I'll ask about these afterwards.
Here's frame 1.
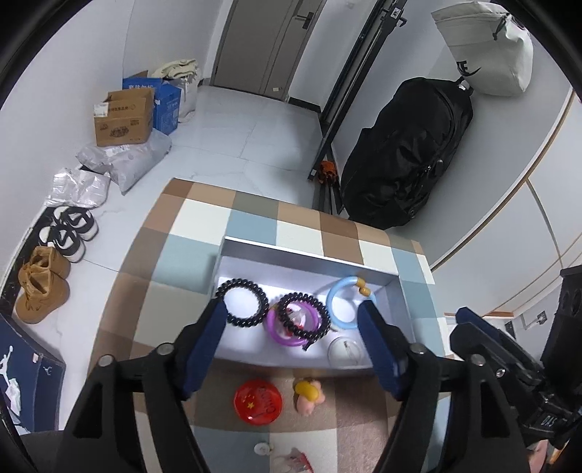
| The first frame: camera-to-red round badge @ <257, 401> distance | 15.4 centimetres |
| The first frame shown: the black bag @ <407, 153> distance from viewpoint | 40.4 centimetres |
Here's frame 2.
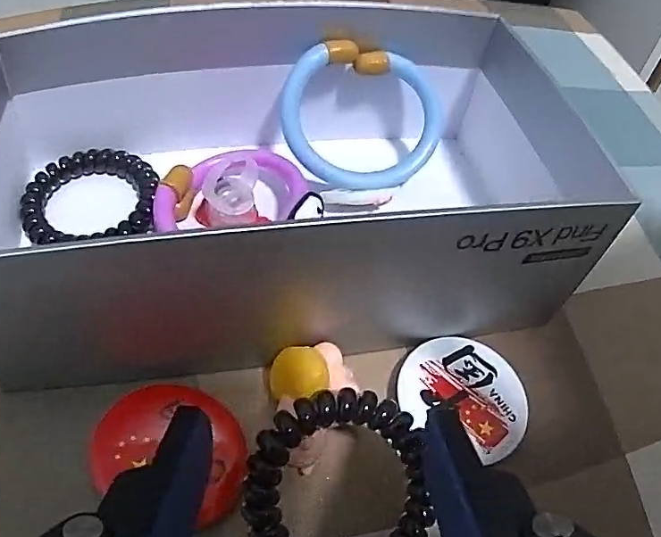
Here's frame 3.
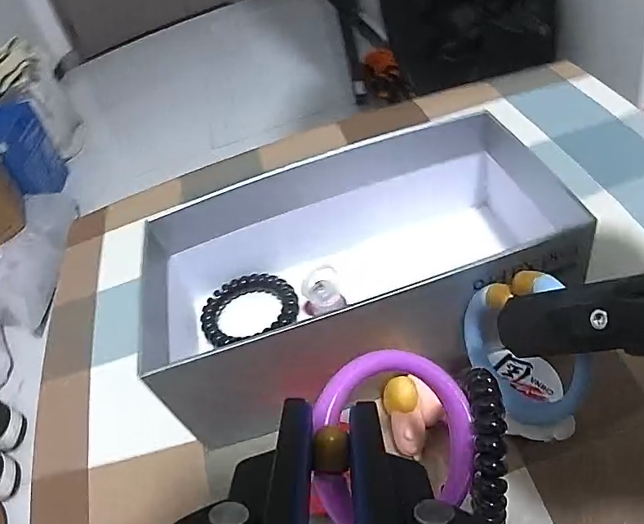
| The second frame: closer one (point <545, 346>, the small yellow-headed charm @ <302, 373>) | the small yellow-headed charm @ <302, 373> |
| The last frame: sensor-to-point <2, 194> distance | 93.1 centimetres |
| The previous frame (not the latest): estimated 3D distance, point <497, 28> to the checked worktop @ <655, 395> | 14.6 centimetres |
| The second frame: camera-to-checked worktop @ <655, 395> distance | 16.9 centimetres |
